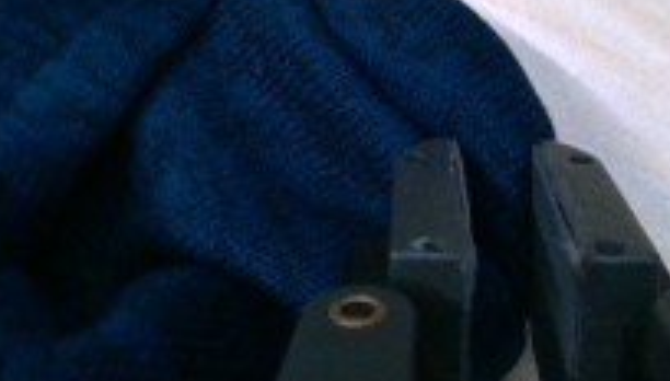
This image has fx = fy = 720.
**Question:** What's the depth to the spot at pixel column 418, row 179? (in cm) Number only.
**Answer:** 8.7

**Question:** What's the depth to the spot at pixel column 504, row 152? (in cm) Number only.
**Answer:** 9.7

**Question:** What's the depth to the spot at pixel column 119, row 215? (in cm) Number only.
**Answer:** 11.3

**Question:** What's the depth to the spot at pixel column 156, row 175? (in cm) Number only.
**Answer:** 10.9

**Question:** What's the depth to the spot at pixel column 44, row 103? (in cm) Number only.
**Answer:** 11.2

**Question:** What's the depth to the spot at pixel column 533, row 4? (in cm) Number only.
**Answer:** 14.3

